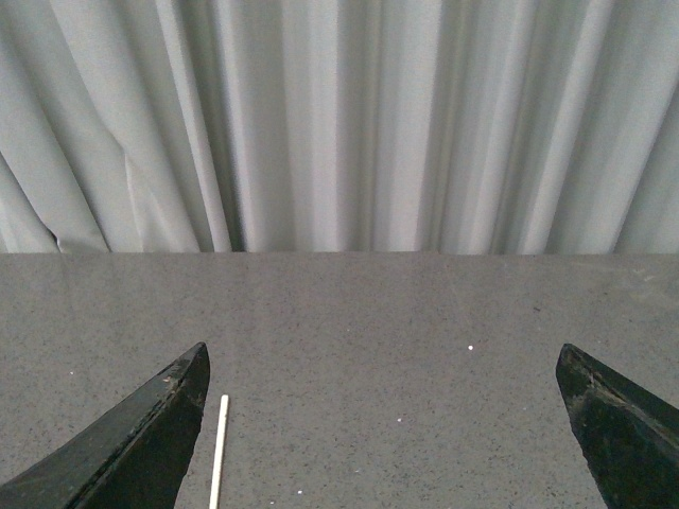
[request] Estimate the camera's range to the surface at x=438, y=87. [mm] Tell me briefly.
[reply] The depth is 585 millimetres.
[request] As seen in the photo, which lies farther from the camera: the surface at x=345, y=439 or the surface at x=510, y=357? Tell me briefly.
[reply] The surface at x=510, y=357, by depth.
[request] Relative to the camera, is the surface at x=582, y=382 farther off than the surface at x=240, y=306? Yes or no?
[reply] no
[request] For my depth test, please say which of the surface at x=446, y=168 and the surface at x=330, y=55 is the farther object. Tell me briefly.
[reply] It's the surface at x=446, y=168.
